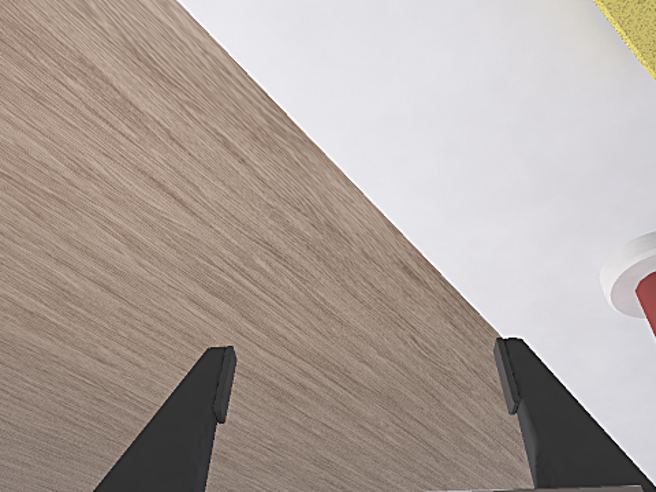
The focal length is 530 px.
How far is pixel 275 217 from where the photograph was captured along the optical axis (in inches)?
66.07

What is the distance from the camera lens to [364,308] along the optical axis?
195.5 cm

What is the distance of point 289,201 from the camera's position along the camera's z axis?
162.7 cm

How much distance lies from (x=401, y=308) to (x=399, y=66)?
65.63 inches

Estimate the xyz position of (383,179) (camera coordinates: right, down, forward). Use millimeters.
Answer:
(41, -49, 386)

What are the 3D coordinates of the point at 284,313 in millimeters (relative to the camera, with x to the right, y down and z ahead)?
(-160, 255, 2010)

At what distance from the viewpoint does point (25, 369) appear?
240.6 centimetres

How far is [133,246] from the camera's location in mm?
1816

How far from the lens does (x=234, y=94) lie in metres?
1.392

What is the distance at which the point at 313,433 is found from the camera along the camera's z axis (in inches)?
105.01

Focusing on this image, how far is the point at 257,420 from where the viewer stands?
102.45 inches

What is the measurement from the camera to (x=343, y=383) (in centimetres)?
232.3

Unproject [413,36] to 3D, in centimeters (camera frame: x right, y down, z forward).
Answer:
(5.1, -12.5, 31.1)

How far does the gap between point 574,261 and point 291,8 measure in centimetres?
29.7

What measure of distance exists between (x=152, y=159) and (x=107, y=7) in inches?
16.62
